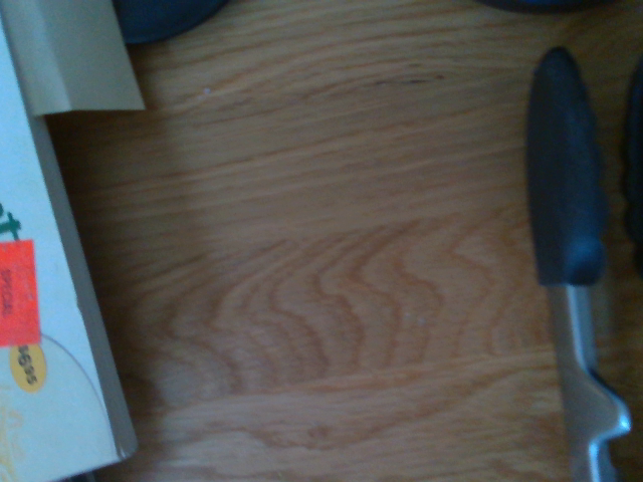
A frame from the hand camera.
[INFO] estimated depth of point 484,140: 23 cm
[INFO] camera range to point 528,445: 21 cm
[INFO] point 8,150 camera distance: 19 cm
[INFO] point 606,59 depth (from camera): 23 cm
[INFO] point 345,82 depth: 23 cm
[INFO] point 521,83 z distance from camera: 23 cm
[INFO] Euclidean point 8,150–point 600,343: 21 cm
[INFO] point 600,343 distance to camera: 22 cm
